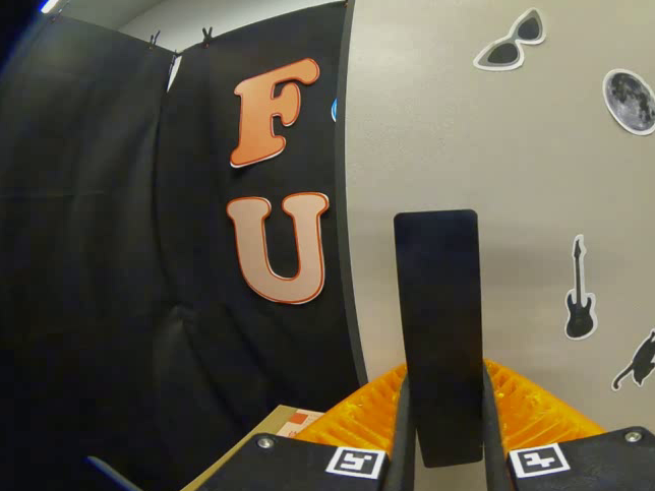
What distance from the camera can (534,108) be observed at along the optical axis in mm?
115

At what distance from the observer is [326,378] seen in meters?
0.805

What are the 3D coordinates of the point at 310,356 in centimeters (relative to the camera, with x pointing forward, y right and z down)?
(81.5, -6.0, 31.9)

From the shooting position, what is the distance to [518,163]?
121 millimetres

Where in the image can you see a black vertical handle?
(437, 293)

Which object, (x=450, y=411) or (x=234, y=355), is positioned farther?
(x=234, y=355)

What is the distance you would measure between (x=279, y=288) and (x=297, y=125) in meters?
0.458

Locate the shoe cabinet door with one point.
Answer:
(580, 181)

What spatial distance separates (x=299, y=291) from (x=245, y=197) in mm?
303

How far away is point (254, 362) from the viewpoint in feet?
2.893

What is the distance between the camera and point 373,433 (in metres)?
0.085

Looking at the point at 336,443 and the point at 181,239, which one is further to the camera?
the point at 181,239

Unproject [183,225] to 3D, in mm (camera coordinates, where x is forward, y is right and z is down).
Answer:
(942, -444, -59)

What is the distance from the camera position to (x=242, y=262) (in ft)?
2.843

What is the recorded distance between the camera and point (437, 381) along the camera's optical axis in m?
0.110

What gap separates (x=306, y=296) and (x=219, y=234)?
31.5 centimetres

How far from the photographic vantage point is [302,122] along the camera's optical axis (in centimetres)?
78.5

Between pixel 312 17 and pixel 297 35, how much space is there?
0.272 feet

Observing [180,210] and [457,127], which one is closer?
[457,127]
